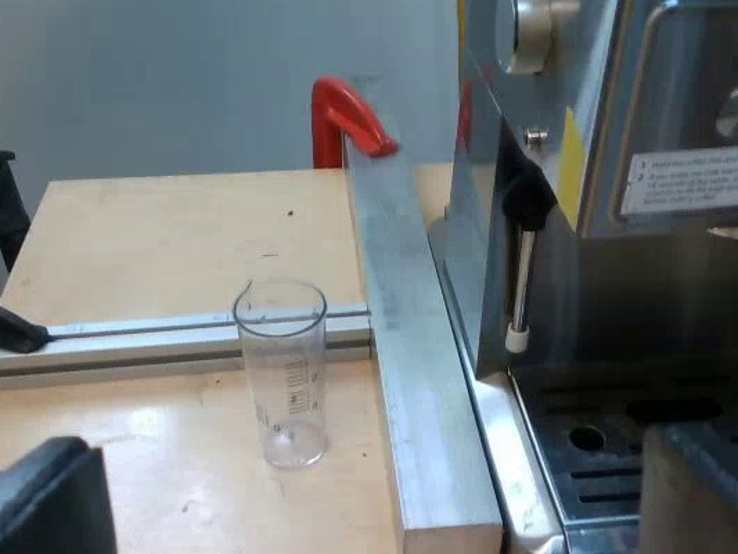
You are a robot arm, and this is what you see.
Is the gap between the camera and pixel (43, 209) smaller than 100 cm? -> Yep
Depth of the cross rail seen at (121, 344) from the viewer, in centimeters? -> 56.9 cm
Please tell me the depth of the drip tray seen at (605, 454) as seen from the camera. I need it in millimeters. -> 449 mm
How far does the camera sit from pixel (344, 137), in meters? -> 0.771 m
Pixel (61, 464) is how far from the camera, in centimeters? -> 10.3 cm
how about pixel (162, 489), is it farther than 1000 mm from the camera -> Nope
